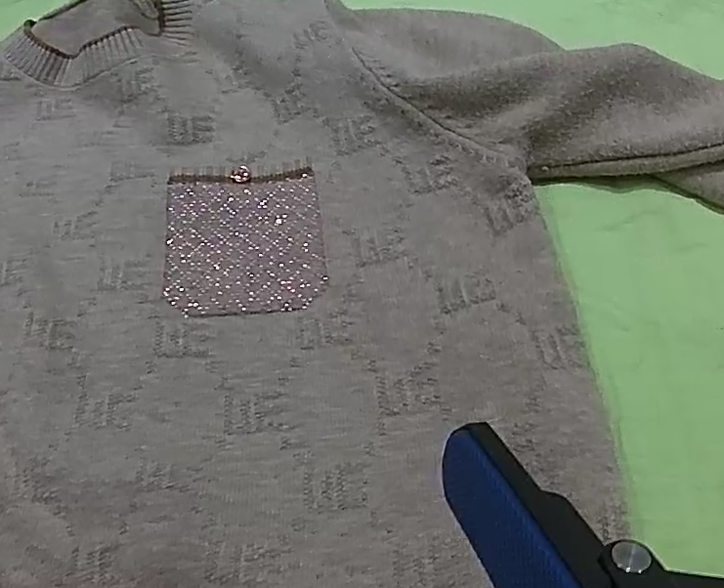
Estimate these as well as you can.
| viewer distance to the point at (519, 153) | 30.5 centimeters. |
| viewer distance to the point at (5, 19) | 43.4 centimeters. |
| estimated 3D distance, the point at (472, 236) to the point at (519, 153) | 5.8 centimeters. |
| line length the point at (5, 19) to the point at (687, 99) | 55.3 centimeters. |
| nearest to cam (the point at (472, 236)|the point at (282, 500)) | The point at (282, 500). |
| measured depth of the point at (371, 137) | 31.9 centimeters. |
